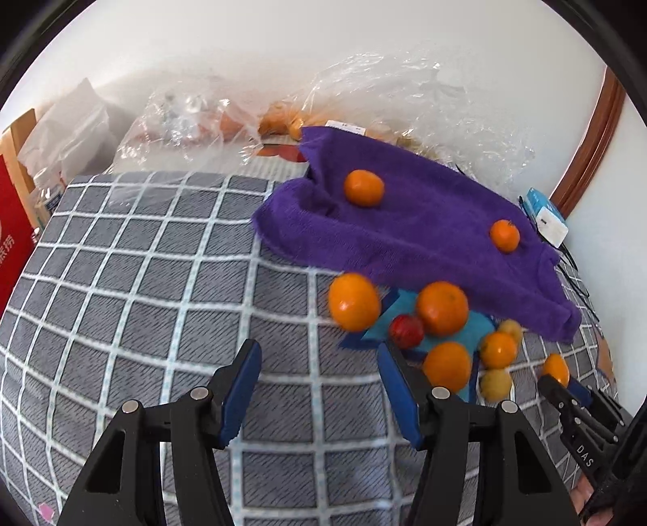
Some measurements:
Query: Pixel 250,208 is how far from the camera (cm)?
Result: Depth: 19.8 centimetres.
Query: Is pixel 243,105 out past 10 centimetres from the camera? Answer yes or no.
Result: Yes.
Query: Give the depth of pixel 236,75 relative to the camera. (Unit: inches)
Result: Its depth is about 11.7 inches.
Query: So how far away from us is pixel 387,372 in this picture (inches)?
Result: That's 3.6 inches.
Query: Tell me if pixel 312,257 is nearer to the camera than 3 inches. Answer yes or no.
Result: No.
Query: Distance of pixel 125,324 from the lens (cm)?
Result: Depth: 12.1 centimetres.
